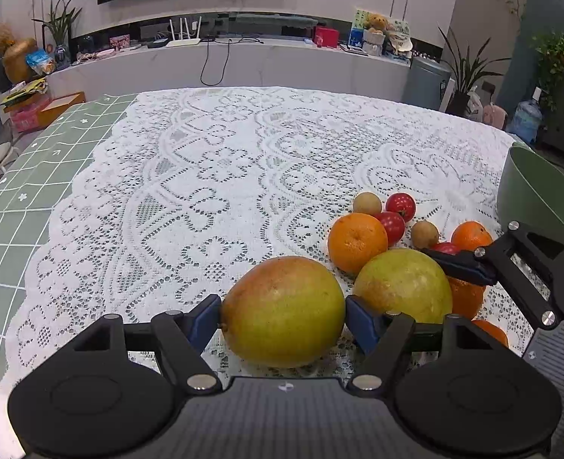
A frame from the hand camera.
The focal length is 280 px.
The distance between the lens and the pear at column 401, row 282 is 14.3 cm.
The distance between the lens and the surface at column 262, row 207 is 25.6 cm.
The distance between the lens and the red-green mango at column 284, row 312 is 12.0 cm.
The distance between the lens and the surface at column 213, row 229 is 23.4 cm.
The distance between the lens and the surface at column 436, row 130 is 44.9 cm.
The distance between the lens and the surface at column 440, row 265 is 15.5 cm.
